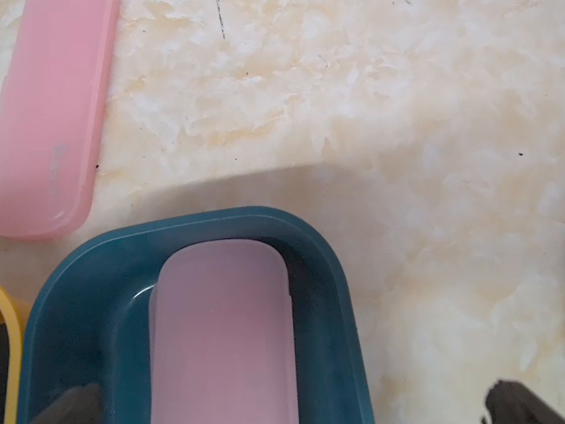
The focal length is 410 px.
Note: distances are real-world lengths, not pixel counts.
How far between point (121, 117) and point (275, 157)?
131 millimetres

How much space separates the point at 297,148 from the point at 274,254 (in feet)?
0.31

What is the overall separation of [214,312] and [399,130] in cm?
18.2

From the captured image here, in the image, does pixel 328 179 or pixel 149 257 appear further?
pixel 328 179

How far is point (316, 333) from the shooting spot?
0.26m

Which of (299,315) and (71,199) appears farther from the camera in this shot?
(71,199)

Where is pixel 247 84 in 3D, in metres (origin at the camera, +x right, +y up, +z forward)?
(-0.027, 0.097, 0.331)

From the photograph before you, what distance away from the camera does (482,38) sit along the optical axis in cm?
32.8

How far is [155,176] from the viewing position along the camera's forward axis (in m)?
0.31

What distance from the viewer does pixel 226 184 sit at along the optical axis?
0.31 m

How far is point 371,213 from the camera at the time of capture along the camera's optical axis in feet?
0.96

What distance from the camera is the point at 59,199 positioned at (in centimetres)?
29.7

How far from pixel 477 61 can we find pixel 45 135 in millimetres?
340

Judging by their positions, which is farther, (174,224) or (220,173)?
(220,173)

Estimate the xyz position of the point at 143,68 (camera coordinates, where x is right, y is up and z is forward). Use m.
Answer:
(-0.116, 0.113, 0.343)

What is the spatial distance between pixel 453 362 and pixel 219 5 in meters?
0.32

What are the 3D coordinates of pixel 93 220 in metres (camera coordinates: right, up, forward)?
(-0.138, -0.005, 0.307)

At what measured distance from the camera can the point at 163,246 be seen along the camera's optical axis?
24.8 centimetres

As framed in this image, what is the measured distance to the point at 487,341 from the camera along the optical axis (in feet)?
0.86

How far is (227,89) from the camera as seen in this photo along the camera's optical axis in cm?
33.1

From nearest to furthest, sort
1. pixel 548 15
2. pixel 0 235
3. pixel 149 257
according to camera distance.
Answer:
pixel 149 257
pixel 0 235
pixel 548 15

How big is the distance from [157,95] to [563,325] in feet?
1.07

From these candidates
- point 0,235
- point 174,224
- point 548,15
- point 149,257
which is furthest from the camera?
point 548,15
